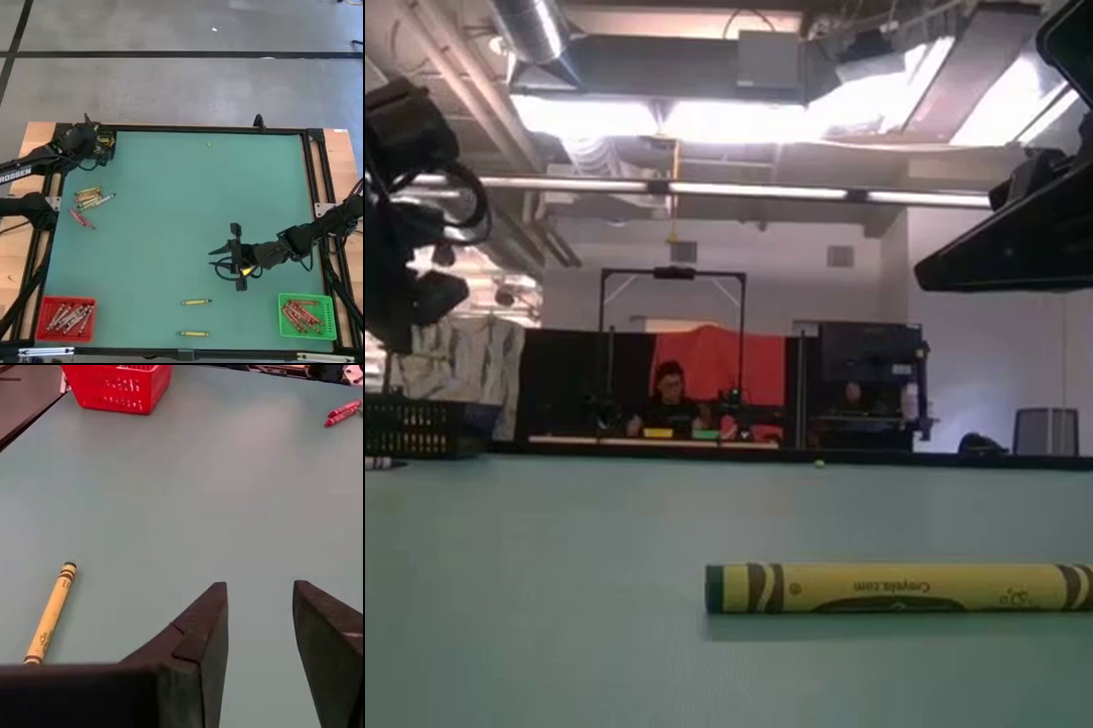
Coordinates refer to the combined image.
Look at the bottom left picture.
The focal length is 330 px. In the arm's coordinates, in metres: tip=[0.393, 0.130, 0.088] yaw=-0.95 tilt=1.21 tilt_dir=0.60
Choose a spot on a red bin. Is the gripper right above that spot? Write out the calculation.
Red bin: pixel (117, 385)
Where the gripper would land: (236, 710)
Gap right in the picture: about -0.138 m
Gap up in the picture: about 0.332 m
Picture right, in the arm's axes = (cos(yaw), sin(yaw)) = (cos(-0.95), sin(-0.95)) = (0.582, -0.813)
Picture up, in the arm's axes = (-sin(yaw), cos(yaw)) = (0.813, 0.582)
Move = gap right * picture right + gap up * picture up = -0.138 * (0.582, -0.813) + 0.332 * (0.813, 0.582) = (0.190, 0.305) m
Target = tip + move = (0.393, 0.130) + (0.190, 0.305) = (0.583, 0.435) m
Length of the move = sqrt(0.190^2 + 0.305^2) = 0.359 m
Lined up (within 0.02 m)? 0.359 >= 0.02, so no
